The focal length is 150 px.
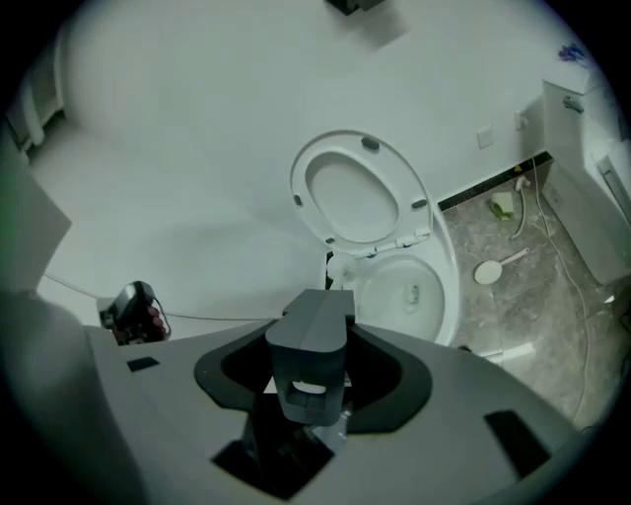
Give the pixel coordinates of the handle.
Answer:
(516, 256)

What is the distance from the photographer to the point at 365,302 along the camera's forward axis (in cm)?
57.0

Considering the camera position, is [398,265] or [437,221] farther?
[398,265]

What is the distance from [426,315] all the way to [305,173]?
2.090ft

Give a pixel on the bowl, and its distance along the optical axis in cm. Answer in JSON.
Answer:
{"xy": [415, 291], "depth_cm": 60.0}

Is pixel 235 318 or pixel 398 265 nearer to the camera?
pixel 398 265

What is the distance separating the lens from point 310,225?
1.702 feet

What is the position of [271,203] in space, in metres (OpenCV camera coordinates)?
(-0.257, -0.270, 0.826)

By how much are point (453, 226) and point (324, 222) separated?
0.794m

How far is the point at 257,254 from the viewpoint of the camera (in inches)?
34.73

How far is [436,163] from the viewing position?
52.2 cm

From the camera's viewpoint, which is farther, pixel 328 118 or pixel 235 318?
pixel 235 318

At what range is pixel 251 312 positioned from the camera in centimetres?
73.7

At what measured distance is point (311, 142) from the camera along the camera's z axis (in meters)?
0.306

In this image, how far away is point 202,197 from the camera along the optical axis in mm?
746

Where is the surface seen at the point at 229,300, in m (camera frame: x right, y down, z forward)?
(-0.445, 0.259, 0.680)

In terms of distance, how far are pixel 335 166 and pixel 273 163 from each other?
0.415m

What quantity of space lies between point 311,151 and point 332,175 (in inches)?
3.53

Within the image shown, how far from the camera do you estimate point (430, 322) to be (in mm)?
416
